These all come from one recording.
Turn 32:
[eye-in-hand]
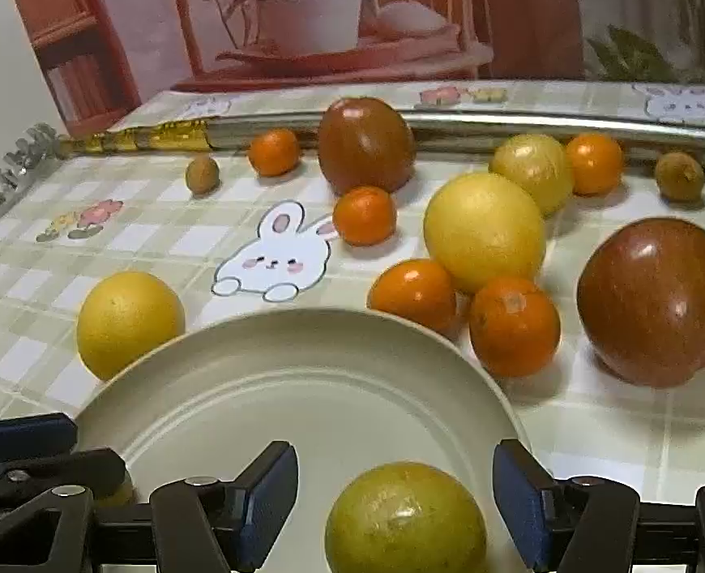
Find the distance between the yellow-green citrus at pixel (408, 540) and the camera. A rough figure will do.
Roughly 15 cm from the viewpoint.
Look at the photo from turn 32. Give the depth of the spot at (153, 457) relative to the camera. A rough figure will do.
Looks like 24 cm.
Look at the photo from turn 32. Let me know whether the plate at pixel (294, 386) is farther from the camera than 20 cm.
Yes.
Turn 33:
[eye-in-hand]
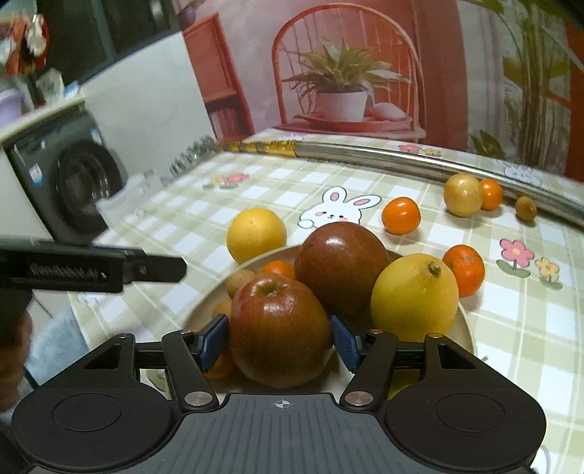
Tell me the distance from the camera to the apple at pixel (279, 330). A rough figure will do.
Looks like 11 cm.
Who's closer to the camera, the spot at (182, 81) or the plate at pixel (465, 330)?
The plate at pixel (465, 330) is the nearer one.
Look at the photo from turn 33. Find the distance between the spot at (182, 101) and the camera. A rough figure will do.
Roughly 114 cm from the viewpoint.
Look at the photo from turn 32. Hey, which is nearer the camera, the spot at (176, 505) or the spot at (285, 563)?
Should be the spot at (176, 505).
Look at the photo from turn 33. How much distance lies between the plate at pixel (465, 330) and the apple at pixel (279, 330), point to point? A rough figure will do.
That's roughly 11 cm.
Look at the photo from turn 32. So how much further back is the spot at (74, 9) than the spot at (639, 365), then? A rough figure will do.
Just about 59 cm.
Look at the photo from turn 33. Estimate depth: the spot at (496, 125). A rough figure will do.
The depth is 42 cm.
